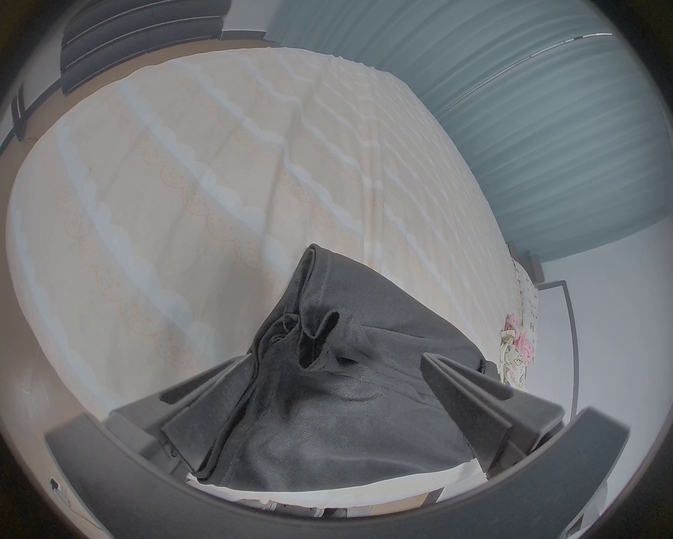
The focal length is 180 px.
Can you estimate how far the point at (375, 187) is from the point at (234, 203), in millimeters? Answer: 162 millimeters.
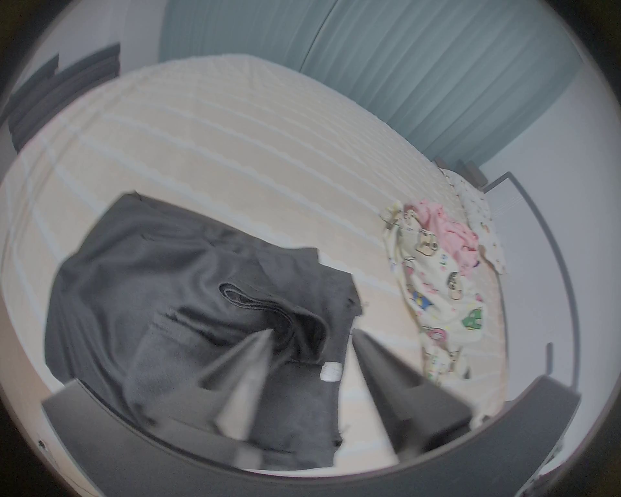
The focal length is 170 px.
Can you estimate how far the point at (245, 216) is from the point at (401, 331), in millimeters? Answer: 278 millimeters.
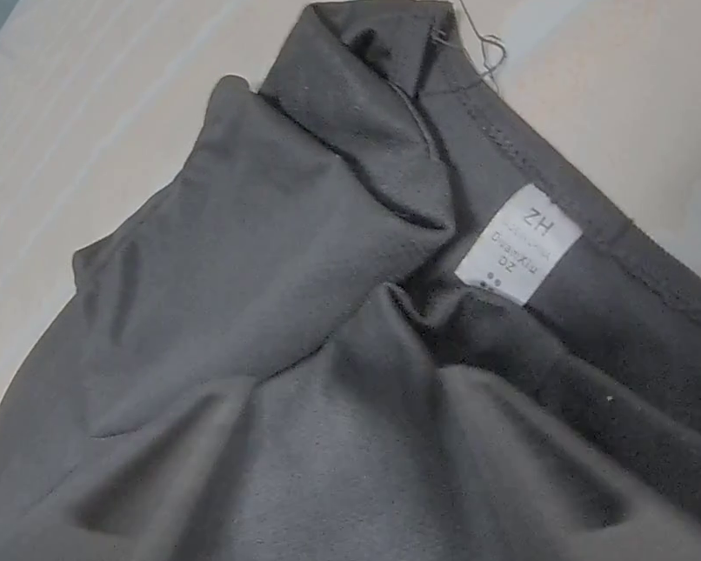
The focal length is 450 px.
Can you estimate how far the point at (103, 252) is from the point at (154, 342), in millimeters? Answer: 55 millimeters.
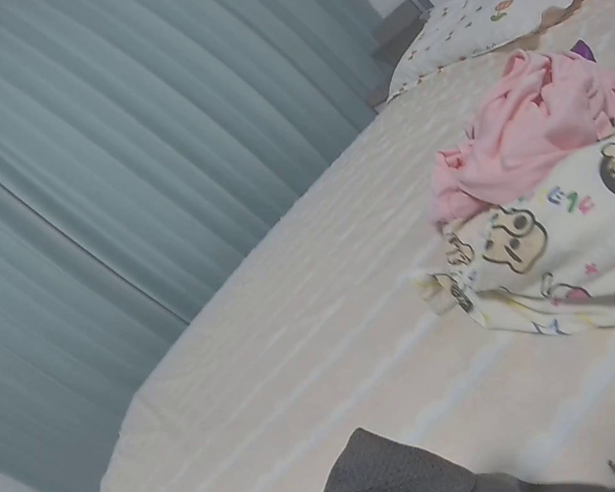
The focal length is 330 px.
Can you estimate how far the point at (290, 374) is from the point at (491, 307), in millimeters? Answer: 257 millimeters.
